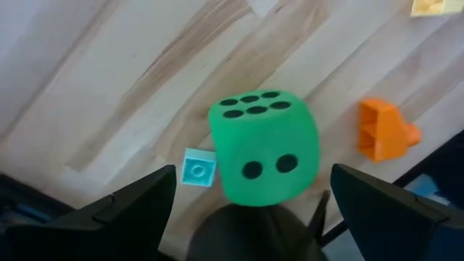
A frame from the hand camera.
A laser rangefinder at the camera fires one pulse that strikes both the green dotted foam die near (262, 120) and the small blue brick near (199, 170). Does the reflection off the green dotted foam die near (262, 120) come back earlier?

yes

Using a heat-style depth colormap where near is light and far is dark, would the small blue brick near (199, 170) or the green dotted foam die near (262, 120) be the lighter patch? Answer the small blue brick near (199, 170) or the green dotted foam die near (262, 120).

the green dotted foam die

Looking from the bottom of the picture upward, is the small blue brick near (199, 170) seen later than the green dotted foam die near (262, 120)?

no

